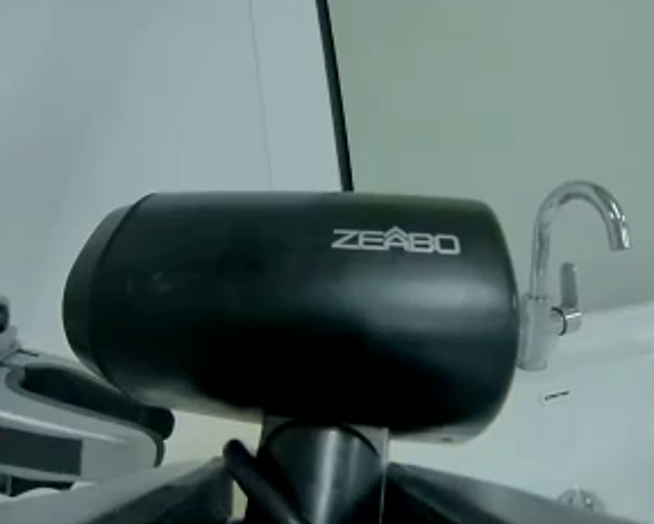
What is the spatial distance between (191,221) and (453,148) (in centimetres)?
61.5

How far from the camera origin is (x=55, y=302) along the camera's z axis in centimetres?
50.9

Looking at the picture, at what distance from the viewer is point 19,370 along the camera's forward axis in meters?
0.142

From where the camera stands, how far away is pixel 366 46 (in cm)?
59.6

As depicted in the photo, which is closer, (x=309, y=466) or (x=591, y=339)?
(x=309, y=466)

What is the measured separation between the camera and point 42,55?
459 millimetres

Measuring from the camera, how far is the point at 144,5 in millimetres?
457

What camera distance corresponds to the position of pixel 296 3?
462 millimetres

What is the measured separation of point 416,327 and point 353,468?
1.70 inches

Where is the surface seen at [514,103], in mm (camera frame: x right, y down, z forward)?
(366, -313, 609)

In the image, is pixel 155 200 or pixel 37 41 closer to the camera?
pixel 155 200

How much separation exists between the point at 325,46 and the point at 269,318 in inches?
21.21

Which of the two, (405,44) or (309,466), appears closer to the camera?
(309,466)

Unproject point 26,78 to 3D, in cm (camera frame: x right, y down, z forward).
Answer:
(-53.9, -35.3, 46.3)

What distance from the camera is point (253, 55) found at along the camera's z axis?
1.549 ft

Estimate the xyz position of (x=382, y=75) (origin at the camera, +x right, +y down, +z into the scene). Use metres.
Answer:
(0.105, -0.345, 0.602)

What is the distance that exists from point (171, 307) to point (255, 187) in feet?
1.396

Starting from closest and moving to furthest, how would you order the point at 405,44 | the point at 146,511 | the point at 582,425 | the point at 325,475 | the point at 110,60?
the point at 146,511
the point at 325,475
the point at 582,425
the point at 110,60
the point at 405,44

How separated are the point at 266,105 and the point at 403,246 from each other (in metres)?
0.458

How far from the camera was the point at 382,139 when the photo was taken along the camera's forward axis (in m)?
0.608

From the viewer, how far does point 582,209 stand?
0.597m

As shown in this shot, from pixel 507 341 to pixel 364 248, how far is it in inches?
1.83

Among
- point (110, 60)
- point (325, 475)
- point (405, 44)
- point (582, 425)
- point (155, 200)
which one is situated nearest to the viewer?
point (325, 475)
